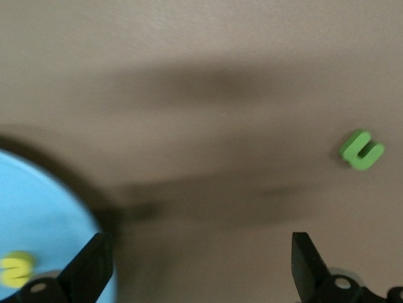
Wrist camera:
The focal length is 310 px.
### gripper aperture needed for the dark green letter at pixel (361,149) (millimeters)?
26 mm

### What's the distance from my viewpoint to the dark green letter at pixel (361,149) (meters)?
0.216 m

